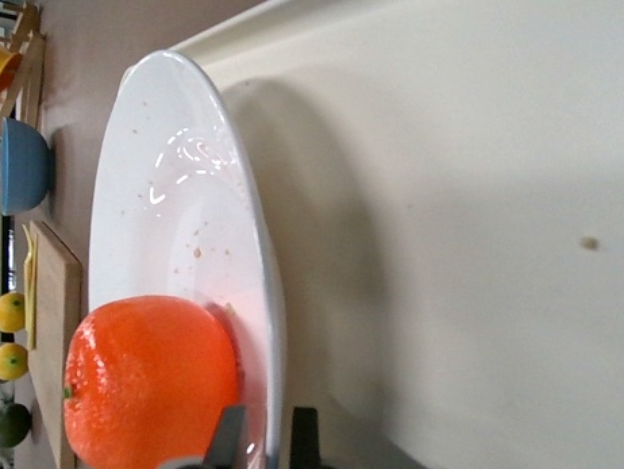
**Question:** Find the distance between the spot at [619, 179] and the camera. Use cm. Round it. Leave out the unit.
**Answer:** 9

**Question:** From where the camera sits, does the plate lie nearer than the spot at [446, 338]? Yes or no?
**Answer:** no

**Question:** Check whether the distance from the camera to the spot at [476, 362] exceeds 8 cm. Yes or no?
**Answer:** yes

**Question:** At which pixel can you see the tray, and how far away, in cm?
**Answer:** [517, 193], 11 cm

